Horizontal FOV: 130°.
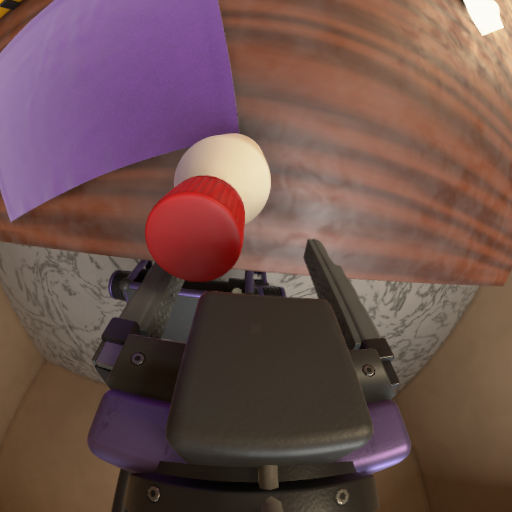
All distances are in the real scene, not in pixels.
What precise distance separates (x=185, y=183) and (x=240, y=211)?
0.070ft

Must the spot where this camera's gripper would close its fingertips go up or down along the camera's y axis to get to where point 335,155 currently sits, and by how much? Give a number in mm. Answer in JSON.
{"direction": "up", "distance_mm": 90}

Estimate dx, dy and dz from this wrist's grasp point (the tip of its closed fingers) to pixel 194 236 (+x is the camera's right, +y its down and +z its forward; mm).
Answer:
(-16, 4, -102)

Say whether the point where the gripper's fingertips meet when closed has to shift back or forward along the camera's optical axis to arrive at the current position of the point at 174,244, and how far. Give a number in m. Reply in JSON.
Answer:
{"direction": "back", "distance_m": 0.101}

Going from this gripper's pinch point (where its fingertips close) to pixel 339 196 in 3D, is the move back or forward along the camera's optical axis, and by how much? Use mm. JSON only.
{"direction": "forward", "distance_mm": 51}

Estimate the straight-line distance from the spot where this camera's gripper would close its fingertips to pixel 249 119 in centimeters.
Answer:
11.8

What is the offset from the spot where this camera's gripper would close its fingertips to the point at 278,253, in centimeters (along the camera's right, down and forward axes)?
(2.8, 0.7, 8.4)

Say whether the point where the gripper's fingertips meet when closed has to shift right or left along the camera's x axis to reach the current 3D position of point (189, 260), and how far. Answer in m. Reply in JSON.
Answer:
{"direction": "left", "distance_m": 0.019}

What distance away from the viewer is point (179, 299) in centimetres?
49.1

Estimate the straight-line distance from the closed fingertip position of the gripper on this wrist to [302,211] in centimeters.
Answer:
8.7

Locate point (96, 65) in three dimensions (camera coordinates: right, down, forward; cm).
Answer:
(-17.0, -20.3, 13.6)

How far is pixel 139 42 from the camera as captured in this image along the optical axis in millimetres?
131

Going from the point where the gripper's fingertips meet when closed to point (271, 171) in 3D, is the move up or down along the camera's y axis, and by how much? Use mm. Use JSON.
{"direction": "up", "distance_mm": 72}

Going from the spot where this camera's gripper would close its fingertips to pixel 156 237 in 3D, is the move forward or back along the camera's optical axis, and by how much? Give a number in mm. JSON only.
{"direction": "back", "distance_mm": 102}

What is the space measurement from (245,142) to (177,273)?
0.08 metres

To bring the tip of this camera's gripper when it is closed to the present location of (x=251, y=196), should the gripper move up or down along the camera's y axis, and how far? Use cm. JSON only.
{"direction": "up", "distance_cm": 1.8}

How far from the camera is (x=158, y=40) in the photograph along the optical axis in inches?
5.25

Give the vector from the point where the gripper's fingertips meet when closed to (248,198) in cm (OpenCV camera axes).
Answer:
(-0.1, -1.6, -7.1)

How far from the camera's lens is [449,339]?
1532mm

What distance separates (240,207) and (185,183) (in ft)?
0.07
